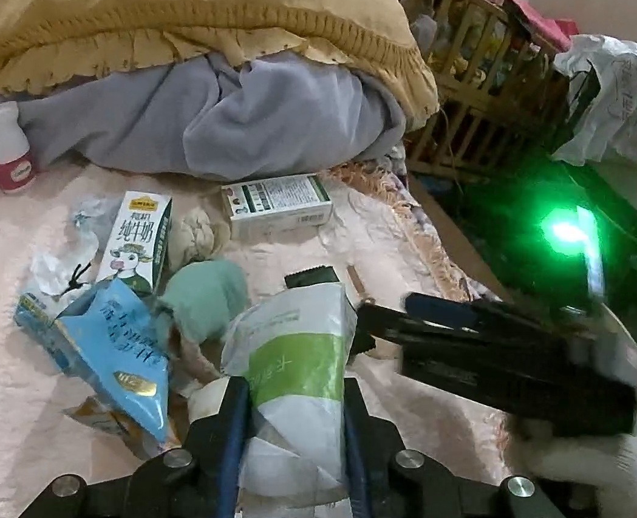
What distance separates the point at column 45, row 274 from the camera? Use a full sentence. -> The distance from the camera to the point at column 45, row 274 is 9.8 inches.
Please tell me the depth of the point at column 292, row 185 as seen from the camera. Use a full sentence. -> The depth of the point at column 292, row 185 is 14.9 inches.
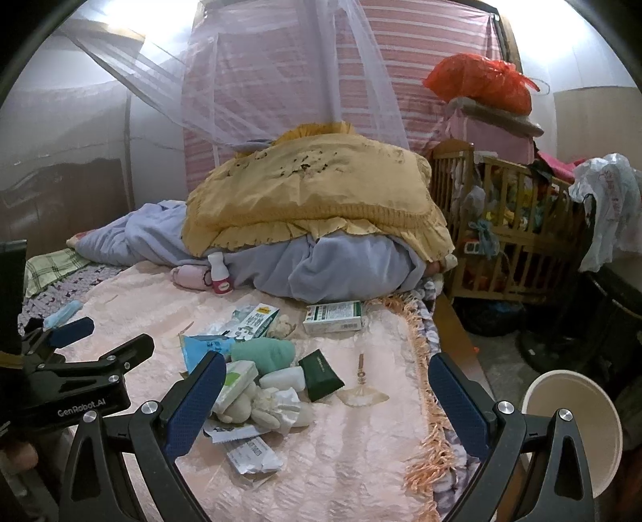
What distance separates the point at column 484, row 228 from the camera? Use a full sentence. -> The distance from the camera to the point at column 484, row 228 is 32.0 inches.
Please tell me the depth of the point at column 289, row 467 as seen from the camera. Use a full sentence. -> The depth of the point at column 289, row 467 is 8.3 inches.
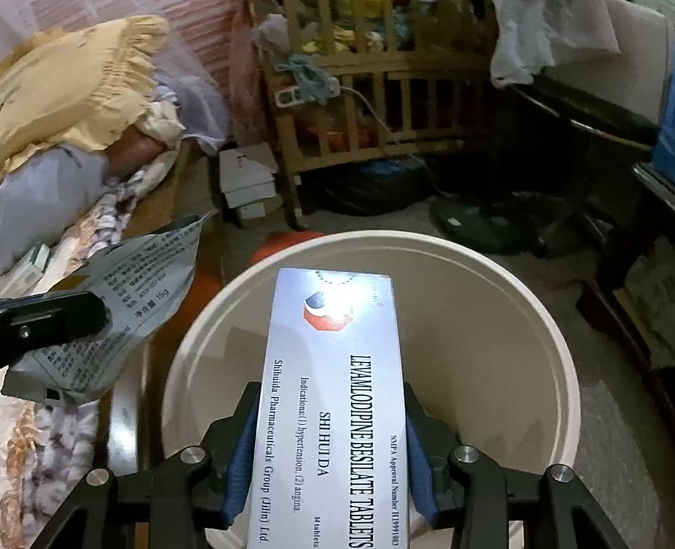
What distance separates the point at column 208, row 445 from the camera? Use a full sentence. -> The distance from the camera to the point at column 208, row 445 is 3.0 inches.
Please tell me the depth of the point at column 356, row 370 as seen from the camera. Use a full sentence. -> The depth of the point at column 356, row 370 is 4.0 inches.
